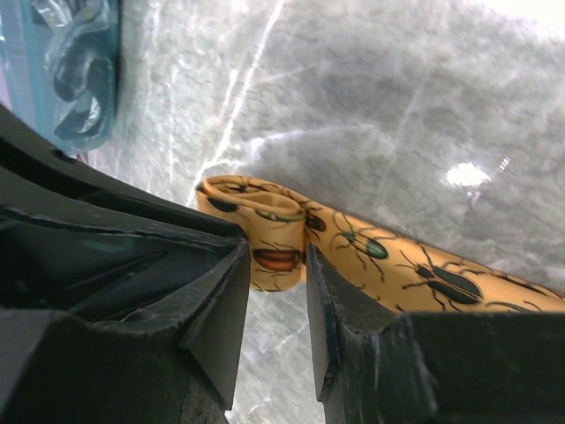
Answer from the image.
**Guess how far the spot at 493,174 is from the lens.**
around 10.8 cm

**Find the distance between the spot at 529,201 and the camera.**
around 10.2 cm

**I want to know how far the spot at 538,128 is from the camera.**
around 9.7 cm

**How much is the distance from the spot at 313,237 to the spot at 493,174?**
around 7.8 cm

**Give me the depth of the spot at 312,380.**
around 20.5 cm

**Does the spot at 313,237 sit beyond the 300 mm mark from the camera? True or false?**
false

